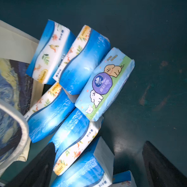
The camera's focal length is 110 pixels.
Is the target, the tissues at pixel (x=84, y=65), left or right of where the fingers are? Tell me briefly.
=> Left for the tissues at pixel (x=84, y=65).
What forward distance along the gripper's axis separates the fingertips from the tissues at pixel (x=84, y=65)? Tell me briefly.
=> The tissues at pixel (x=84, y=65): 16.8 cm.
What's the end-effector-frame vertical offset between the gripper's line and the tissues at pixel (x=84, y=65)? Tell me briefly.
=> Jog 3.1 cm up.
